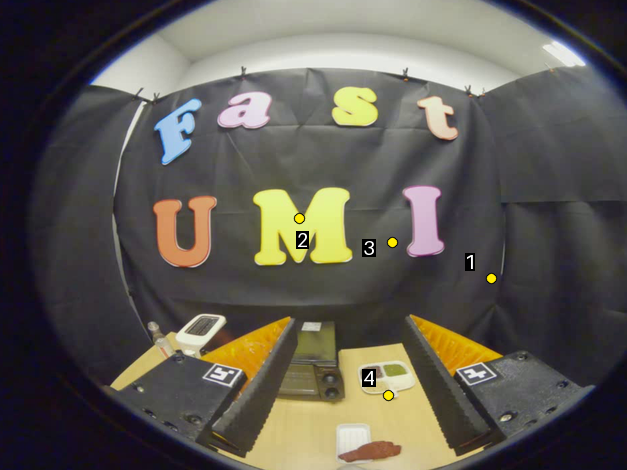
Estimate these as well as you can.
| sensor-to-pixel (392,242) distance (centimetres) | 75 |
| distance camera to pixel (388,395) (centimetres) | 39 |
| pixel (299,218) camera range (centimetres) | 78 |
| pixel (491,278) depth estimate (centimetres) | 69 |
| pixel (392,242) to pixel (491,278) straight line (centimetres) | 52 |
